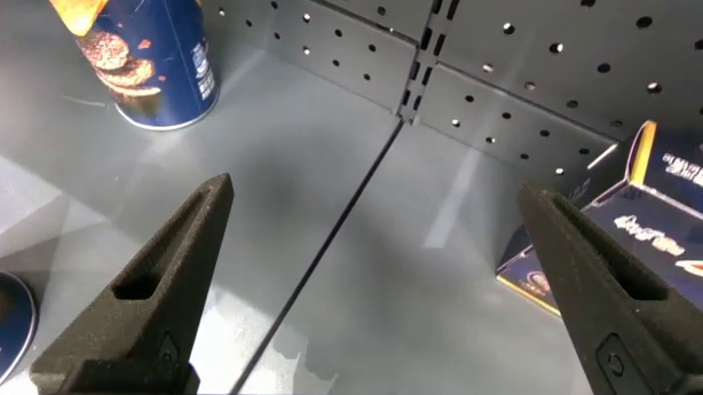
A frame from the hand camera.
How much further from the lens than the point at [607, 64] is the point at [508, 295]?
0.031 meters
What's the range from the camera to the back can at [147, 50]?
0.196 meters
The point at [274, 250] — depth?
0.215 meters
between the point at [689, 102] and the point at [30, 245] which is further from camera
the point at [30, 245]
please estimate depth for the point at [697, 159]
0.132 meters
